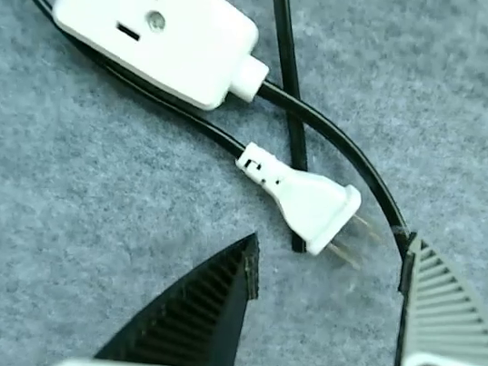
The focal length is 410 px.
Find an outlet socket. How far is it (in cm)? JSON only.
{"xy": [157, 35], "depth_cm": 10.9}
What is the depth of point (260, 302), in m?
0.152
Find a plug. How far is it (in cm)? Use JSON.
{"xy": [308, 208], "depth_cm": 13.0}
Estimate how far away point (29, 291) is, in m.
0.153
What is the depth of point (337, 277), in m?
0.148
